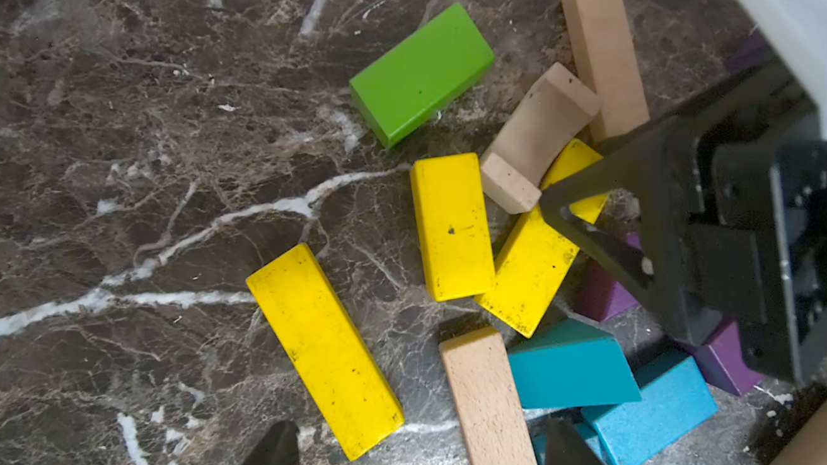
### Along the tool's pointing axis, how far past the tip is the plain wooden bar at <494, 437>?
approximately 6.6 centimeters

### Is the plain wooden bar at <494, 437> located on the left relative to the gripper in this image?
nope

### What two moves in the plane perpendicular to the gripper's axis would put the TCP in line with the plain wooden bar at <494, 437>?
right: 3.4 centimeters, down: 9.0 centimeters

